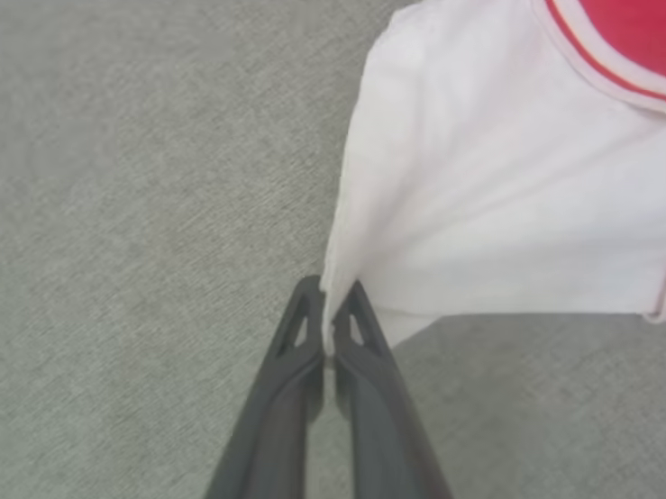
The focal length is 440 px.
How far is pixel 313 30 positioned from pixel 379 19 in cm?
2.7

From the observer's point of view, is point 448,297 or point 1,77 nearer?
point 448,297

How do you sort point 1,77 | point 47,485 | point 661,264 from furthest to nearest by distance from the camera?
point 1,77
point 47,485
point 661,264

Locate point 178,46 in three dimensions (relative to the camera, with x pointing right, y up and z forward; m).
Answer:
(-0.065, 0.085, 0.187)

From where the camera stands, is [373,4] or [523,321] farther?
[373,4]

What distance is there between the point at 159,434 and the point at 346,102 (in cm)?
14.2

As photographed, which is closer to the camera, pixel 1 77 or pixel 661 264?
pixel 661 264

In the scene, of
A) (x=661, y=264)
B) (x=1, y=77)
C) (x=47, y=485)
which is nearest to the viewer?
(x=661, y=264)

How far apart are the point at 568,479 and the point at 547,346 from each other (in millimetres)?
45

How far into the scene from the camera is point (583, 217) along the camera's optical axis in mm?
133

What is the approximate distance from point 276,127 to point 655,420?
0.170 meters

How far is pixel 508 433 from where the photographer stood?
14.7 centimetres

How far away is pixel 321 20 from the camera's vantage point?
0.176m

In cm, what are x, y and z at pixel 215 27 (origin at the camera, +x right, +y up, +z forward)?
(-4.9, 9.2, 18.5)

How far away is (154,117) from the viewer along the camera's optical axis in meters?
0.182

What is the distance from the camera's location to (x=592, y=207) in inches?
5.20

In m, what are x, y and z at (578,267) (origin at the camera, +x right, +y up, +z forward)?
(0.080, -0.006, 0.141)

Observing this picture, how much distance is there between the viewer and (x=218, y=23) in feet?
0.607

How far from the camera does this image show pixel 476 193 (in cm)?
13.9

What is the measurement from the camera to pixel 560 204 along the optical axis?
0.133m

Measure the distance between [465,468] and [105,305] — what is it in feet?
0.476

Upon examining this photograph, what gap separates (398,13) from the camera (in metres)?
0.161

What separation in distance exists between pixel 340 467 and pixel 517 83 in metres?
0.143
